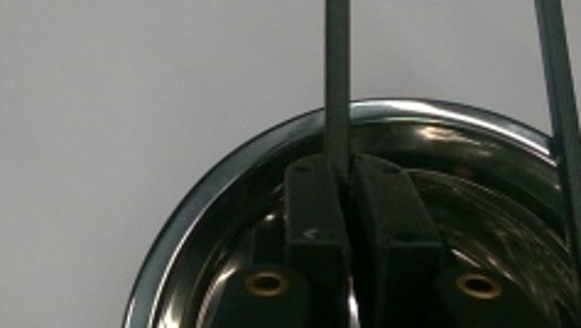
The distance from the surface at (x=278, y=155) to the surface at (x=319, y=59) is 9.0 centimeters.
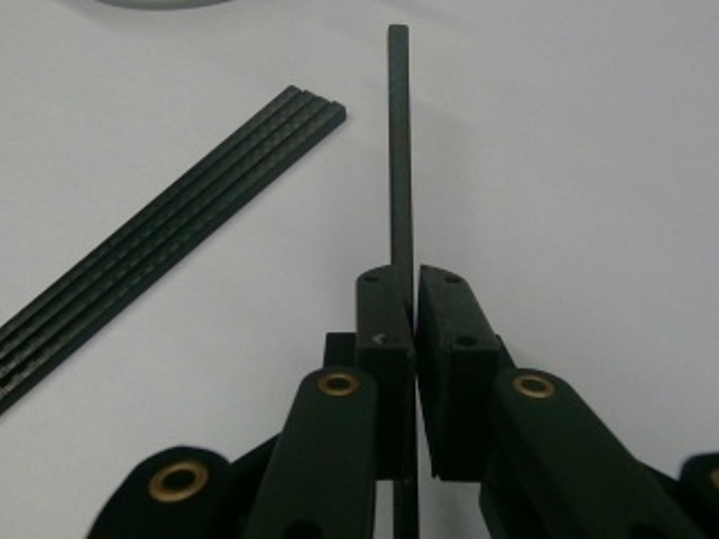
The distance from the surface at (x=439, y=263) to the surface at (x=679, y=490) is 9.7 centimeters.
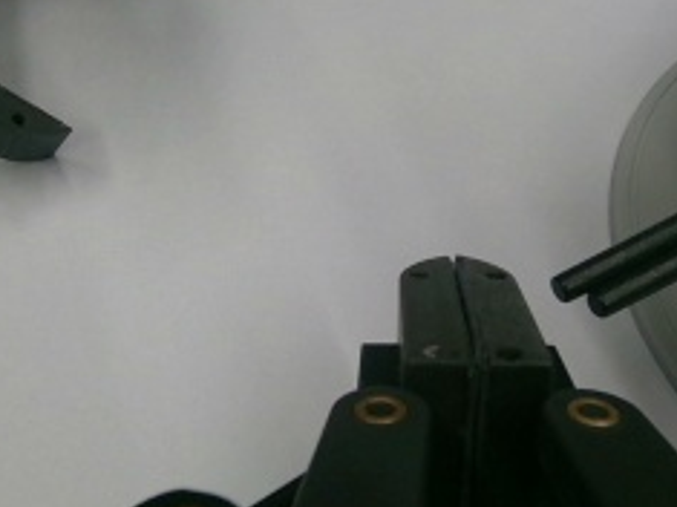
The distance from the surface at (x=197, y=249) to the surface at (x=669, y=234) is 11.7 centimeters.
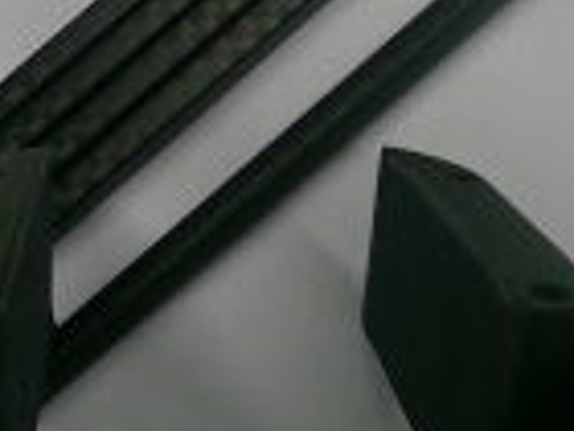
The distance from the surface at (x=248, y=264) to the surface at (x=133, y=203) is 1.8 centimeters.
